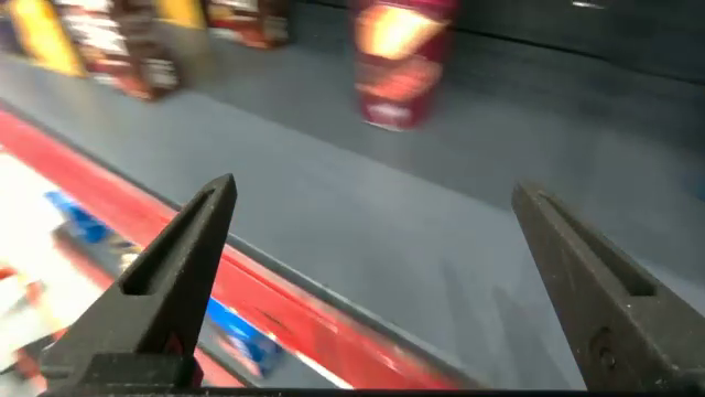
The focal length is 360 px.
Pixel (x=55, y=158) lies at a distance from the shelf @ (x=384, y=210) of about 0.336 m.
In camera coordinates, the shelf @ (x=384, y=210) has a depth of 0.273 m.
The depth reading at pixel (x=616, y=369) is 0.076 m.
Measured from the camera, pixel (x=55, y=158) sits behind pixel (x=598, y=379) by 0.275 m.
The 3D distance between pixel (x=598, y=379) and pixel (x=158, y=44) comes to 0.432 m.
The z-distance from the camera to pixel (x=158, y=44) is 0.368 m.
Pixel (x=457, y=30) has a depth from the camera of 0.417 m.
